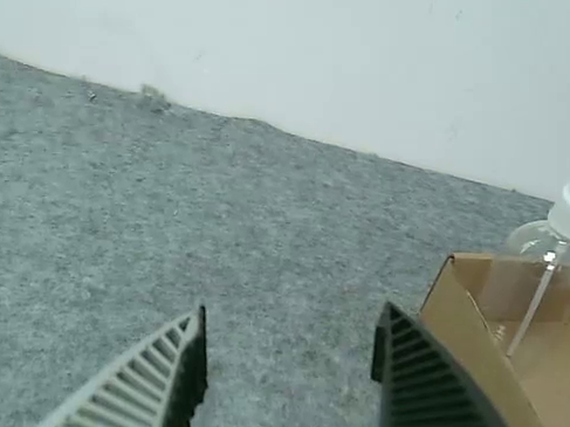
Is the point at (376, 80) nearer to the camera than the point at (344, 271), or the other way round?
A: the point at (344, 271)
B: the point at (376, 80)
A
Is the point at (516, 284) nearer to the camera than the point at (242, 247), or the other way round?
A: the point at (242, 247)
B: the point at (516, 284)
B
Is the point at (489, 263) nearer to the camera than the point at (143, 169), or the other way round?
A: the point at (143, 169)
B: the point at (489, 263)
B
